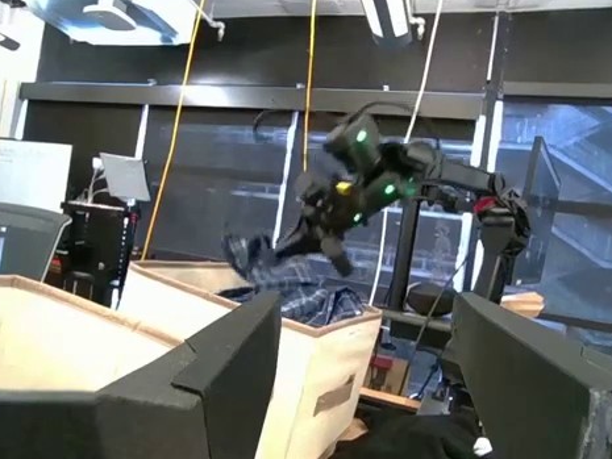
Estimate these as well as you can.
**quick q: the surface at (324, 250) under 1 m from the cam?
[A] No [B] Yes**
B

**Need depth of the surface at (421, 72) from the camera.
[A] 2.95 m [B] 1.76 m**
A

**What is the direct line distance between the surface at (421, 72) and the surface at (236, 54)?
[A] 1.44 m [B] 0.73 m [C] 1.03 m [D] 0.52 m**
A

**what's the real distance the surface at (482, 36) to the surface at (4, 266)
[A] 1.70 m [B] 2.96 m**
B

